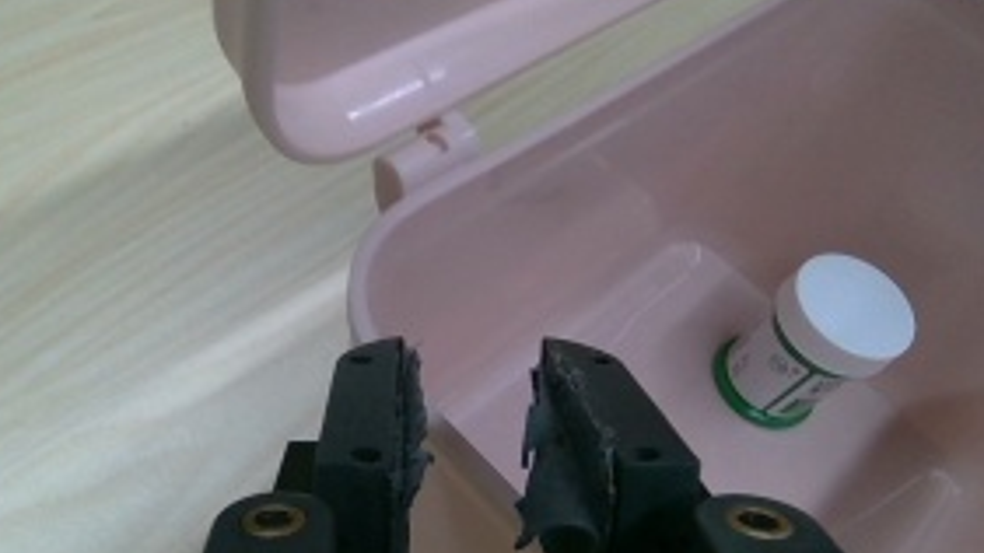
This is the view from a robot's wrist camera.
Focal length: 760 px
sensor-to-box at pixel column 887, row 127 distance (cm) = 24.1
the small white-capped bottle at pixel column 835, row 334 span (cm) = 6.4
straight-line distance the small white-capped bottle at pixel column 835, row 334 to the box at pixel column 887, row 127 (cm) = 7.1
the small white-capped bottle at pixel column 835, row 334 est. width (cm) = 3.1
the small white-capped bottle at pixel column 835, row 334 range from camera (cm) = 23.1
